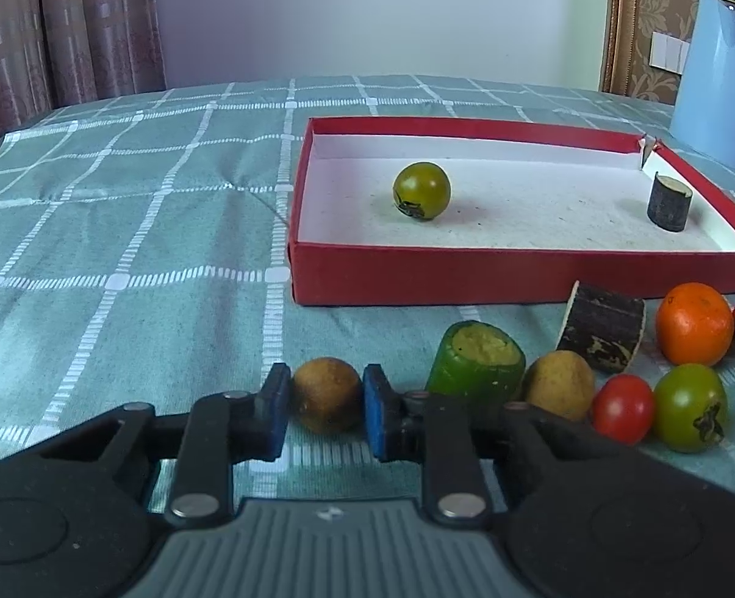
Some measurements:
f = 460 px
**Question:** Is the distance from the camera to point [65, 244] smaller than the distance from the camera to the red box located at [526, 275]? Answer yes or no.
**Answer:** No

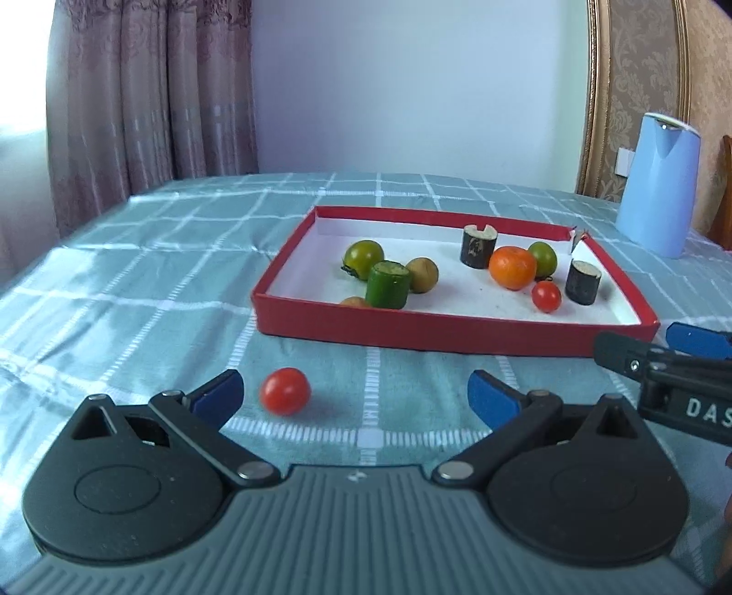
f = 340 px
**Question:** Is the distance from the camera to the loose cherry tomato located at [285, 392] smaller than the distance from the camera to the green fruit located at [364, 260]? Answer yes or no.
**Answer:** Yes

